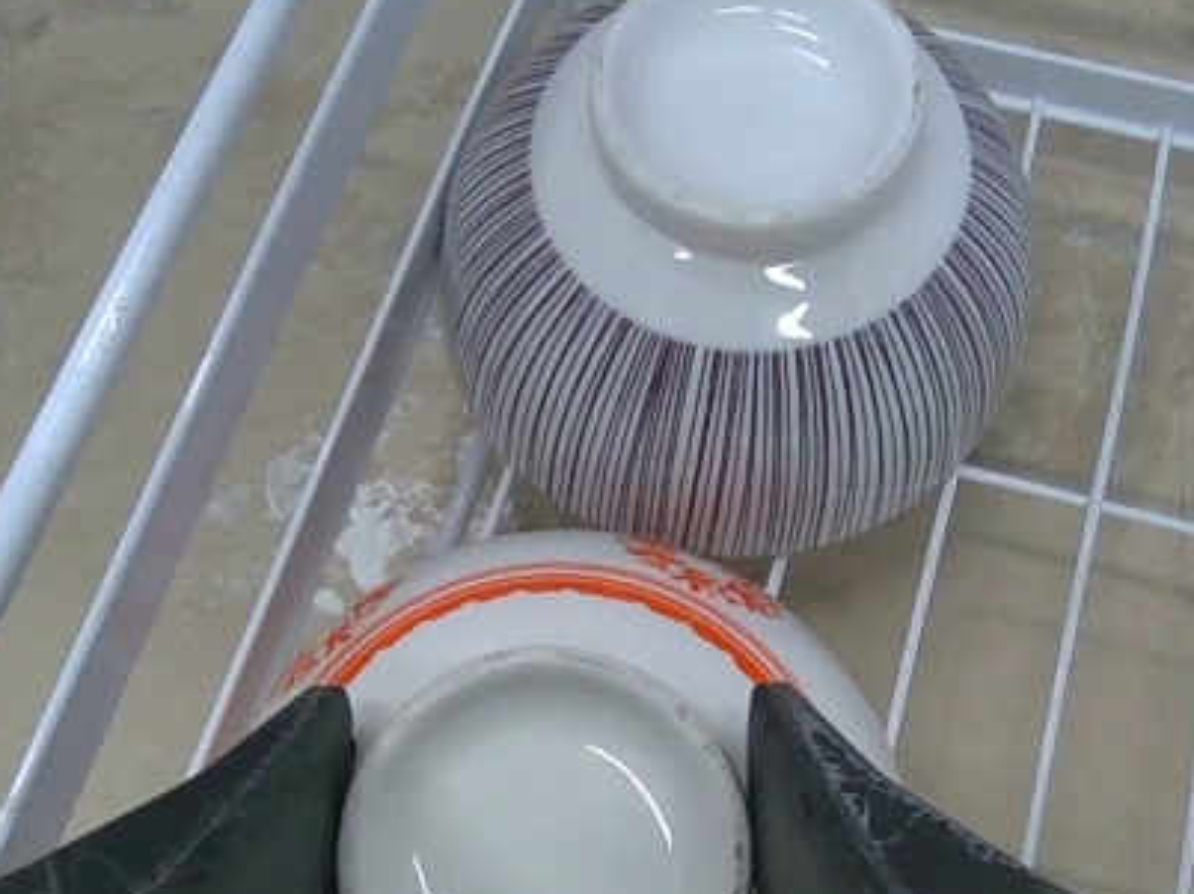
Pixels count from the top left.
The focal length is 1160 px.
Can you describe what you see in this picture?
Two upside-down patterned bowls sit in a white wire rack, with the gripper's jaws on either side of the nearer bowl's base.
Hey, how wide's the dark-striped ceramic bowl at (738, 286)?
3.9 in.
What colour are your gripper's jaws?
My gripper's jaws are black.
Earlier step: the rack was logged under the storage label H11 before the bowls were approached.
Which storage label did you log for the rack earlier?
Label H11
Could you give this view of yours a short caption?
Gripper at an upturned bowl in a rack
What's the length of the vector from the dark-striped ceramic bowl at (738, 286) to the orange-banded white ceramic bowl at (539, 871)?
3.4 in.
